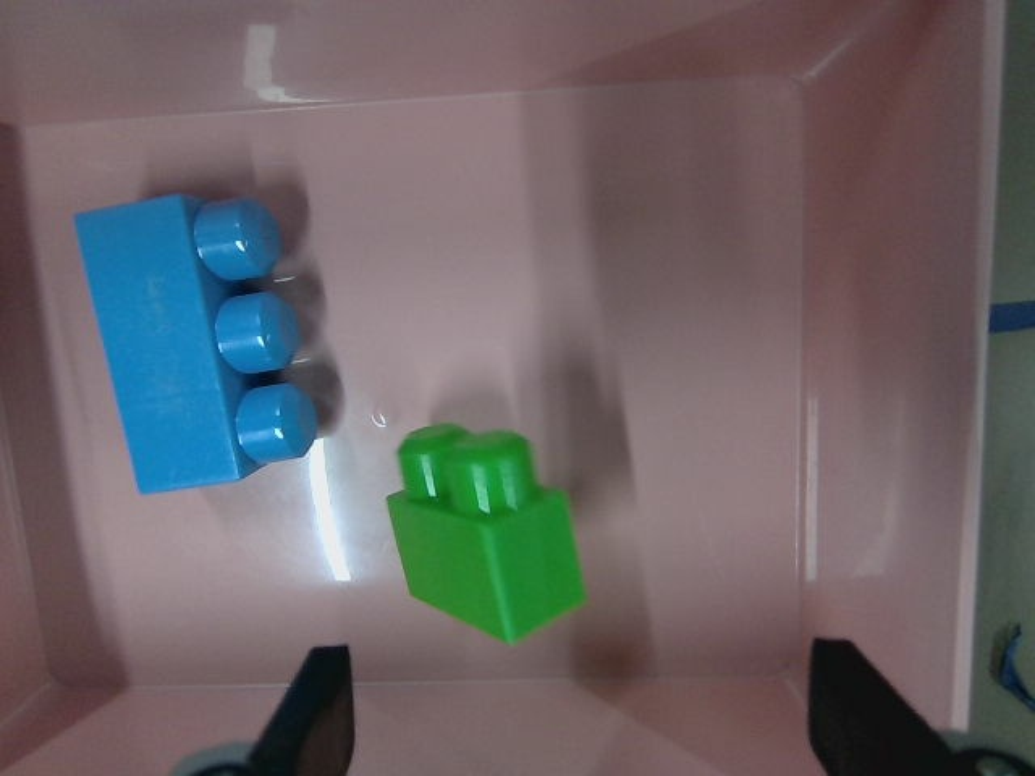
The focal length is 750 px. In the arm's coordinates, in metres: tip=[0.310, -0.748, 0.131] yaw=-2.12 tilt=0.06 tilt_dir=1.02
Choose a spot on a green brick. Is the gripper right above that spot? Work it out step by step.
Green brick: pixel (485, 534)
Where the gripper would land: (576, 560)
Gap right in the image: about -0.025 m
Gap up in the image: about 0.013 m
Image right, in the arm's axes = (cos(yaw), sin(yaw)) = (cos(-2.12), sin(-2.12)) = (-0.522, -0.853)
Image up, in the arm's axes = (-sin(yaw), cos(yaw)) = (0.853, -0.522)
Move = gap right * image right + gap up * image up = -0.025 * (-0.522, -0.853) + 0.013 * (0.853, -0.522) = (0.024, 0.015) m
Target = tip + move = (0.310, -0.748) + (0.024, 0.015) = (0.334, -0.733) m
Distance to move = sqrt(0.024^2 + 0.015^2) = 0.028 m
Lined up (within 0.02 m)? 0.028 >= 0.02, so no
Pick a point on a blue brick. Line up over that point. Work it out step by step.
Blue brick: pixel (177, 366)
Where the gripper would land: (576, 560)
Gap right in the image: about -0.129 m
Gap up in the image: about 0.059 m
Image right, in the arm's axes = (cos(yaw), sin(yaw)) = (cos(-2.12), sin(-2.12)) = (-0.522, -0.853)
Image up, in the arm's axes = (-sin(yaw), cos(yaw)) = (0.853, -0.522)
Move = gap right * image right + gap up * image up = -0.129 * (-0.522, -0.853) + 0.059 * (0.853, -0.522) = (0.118, 0.079) m
Target = tip + move = (0.310, -0.748) + (0.118, 0.079) = (0.428, -0.669) m
Distance to move = sqrt(0.118^2 + 0.079^2) = 0.142 m
Lined up to begin with (within 0.02 m)? 0.142 >= 0.02, so no
